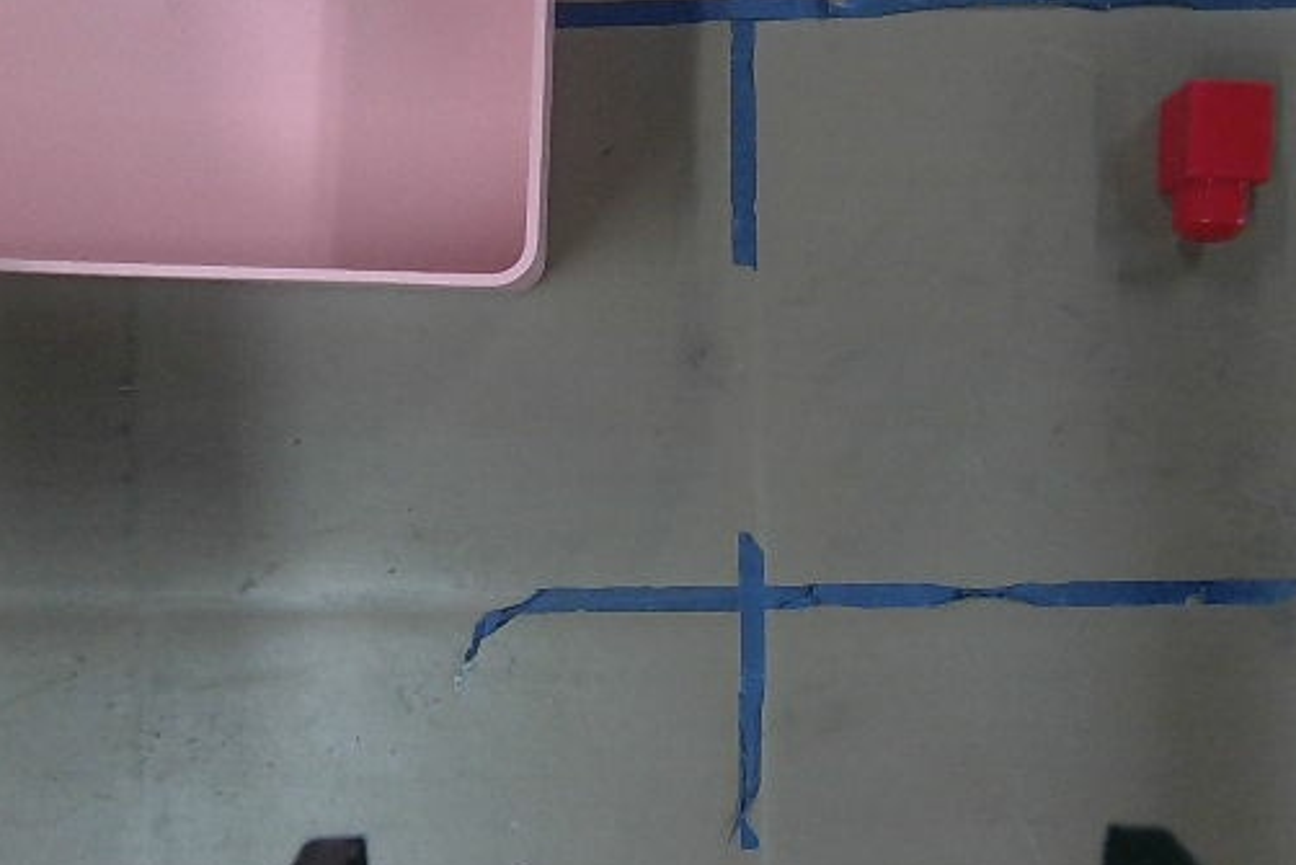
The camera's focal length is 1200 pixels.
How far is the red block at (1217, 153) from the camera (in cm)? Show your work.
Real span ≈ 6.0 cm
Edges: (1217, 81), (1217, 241)
Span in the image = 241 - 81 = 160 px
Distance = focal length * real span / span in the image = 1200 * 6.0 / 160 = 45.0 cm
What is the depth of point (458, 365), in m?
0.492
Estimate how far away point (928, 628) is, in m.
0.486
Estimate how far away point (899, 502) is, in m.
0.486
